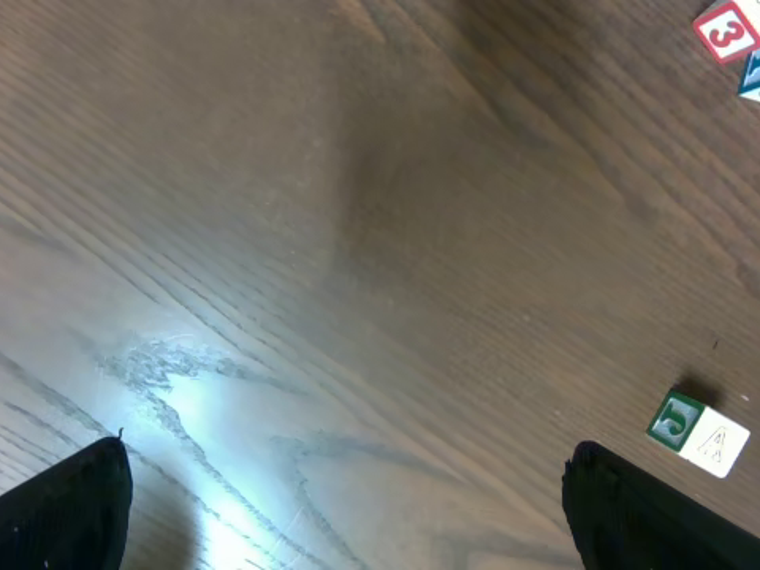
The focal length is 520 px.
In the camera's view, which direction should the gripper travel to reach the block at (x=705, y=437), right or left?
Answer:
right
With x increasing rightward, is the step dx from the block at (x=705, y=437) to the image centre positive?
Answer:
no
